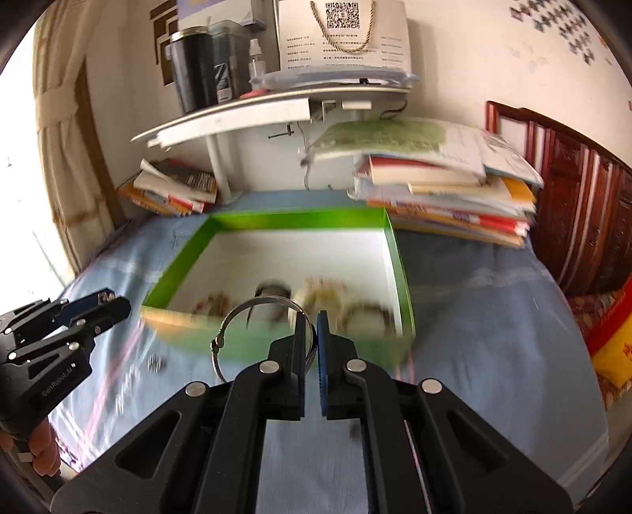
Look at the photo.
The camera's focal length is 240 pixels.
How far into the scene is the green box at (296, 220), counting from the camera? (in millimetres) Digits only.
352
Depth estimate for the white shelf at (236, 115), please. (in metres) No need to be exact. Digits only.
0.27
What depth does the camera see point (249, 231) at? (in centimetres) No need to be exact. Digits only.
38
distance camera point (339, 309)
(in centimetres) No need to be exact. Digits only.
27
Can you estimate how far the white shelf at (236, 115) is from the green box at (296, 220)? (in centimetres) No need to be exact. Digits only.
17
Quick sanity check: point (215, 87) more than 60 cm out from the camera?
No.
